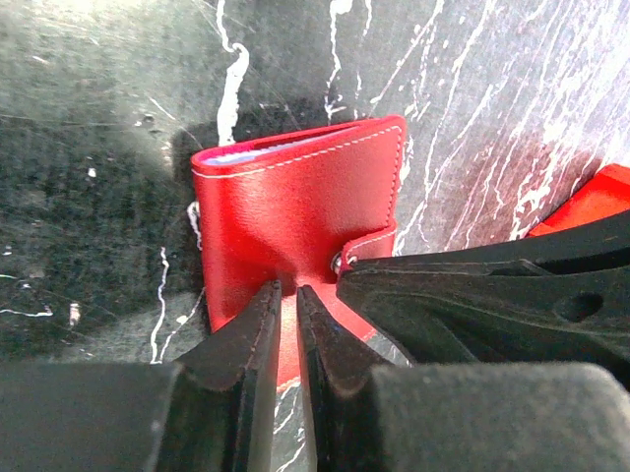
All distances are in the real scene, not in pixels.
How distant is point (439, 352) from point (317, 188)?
0.065m

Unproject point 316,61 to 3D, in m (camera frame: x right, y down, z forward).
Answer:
(0.000, -0.054, 0.133)

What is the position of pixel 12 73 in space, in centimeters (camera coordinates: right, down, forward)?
(-6.4, -3.4, 8.5)

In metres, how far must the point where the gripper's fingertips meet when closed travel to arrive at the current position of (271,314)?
0.031

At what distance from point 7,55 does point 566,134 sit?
30.2cm

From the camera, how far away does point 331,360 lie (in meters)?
0.080

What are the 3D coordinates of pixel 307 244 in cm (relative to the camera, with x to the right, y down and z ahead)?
(-0.3, 0.3, 14.5)

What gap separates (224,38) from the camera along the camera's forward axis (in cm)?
11.1

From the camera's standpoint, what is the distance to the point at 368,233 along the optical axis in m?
0.163

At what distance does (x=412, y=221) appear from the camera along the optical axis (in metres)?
0.215

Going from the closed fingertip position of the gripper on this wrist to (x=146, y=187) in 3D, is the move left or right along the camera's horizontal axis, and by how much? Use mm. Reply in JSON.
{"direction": "left", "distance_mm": 37}

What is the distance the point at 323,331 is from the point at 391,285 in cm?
4.5

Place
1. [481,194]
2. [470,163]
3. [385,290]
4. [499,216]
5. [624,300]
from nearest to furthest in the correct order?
[624,300] → [385,290] → [470,163] → [481,194] → [499,216]

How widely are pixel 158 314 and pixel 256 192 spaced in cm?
5.7

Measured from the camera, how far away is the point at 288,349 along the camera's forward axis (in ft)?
0.547

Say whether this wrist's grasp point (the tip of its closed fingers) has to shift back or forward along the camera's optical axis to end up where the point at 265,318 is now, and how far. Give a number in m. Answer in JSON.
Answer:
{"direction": "back", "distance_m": 0.041}

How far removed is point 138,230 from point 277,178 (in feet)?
0.142

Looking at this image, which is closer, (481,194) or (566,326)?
(566,326)

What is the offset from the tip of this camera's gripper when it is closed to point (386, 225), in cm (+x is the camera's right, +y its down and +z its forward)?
(3.8, -2.3, 1.9)

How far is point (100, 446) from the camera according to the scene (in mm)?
29

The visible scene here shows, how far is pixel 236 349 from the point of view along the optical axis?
86mm

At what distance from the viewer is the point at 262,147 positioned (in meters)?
0.129

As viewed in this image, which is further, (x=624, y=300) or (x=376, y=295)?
(x=376, y=295)

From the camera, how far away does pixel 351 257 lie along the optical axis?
0.518 ft

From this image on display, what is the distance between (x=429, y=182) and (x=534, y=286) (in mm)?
108

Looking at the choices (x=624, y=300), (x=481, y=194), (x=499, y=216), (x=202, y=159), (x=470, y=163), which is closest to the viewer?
(x=624, y=300)

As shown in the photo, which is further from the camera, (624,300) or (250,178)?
(250,178)
